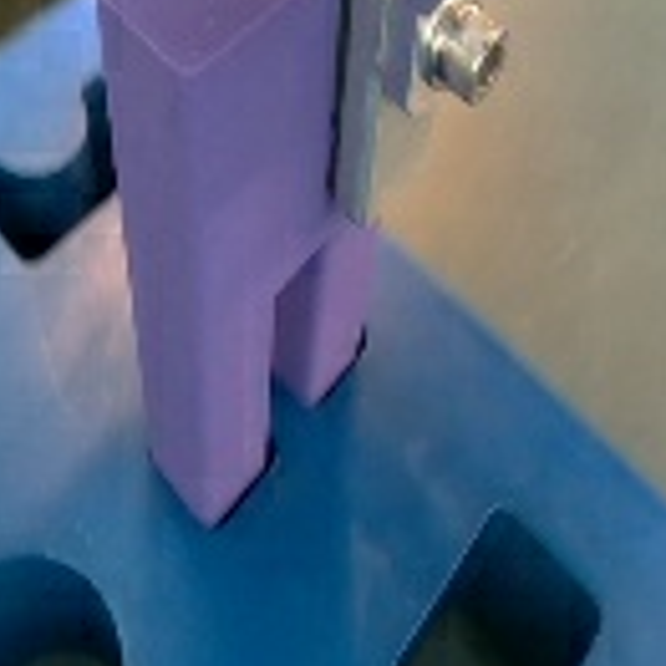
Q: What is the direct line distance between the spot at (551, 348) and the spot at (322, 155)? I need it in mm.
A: about 150 mm
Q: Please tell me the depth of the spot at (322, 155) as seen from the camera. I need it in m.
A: about 0.136 m
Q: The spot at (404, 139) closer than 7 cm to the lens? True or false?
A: false
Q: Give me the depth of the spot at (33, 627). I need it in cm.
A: about 19.0 cm
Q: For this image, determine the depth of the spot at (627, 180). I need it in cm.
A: about 30.0 cm
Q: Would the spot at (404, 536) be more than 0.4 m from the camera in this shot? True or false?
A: false
